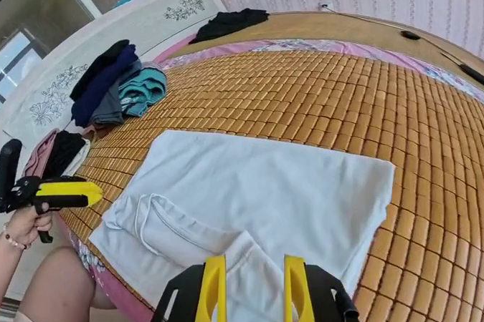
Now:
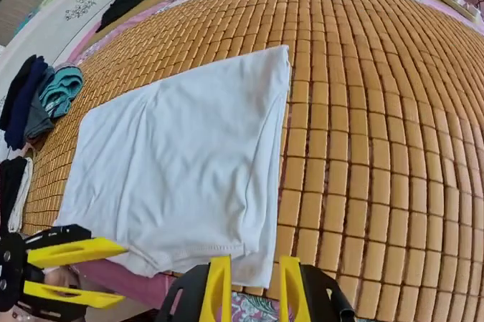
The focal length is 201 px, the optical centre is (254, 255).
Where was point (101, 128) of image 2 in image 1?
[175, 158]
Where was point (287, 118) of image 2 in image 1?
[371, 243]
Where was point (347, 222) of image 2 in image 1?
out of view
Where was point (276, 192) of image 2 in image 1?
hidden
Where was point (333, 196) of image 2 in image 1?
out of view
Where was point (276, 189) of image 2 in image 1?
hidden
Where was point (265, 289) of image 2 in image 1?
out of view
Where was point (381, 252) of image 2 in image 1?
out of view
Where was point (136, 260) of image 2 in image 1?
hidden
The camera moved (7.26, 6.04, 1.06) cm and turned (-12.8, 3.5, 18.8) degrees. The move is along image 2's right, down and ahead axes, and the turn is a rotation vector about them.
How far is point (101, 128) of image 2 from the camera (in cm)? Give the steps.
In image 1: (175, 158)
Lens distortion: too large to triangulate
Depth ≈ 30.1 cm
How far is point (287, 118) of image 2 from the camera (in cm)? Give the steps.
In image 1: (371, 243)
Lens distortion: too large to triangulate
Depth ≈ 21.3 cm
